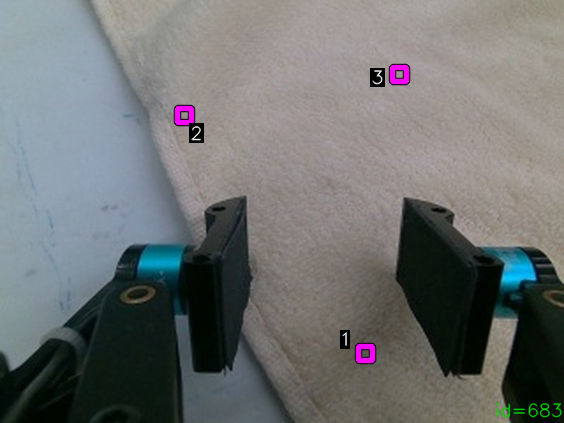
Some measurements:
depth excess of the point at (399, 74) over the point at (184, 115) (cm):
2.1
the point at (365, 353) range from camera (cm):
8.6
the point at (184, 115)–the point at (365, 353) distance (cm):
9.1
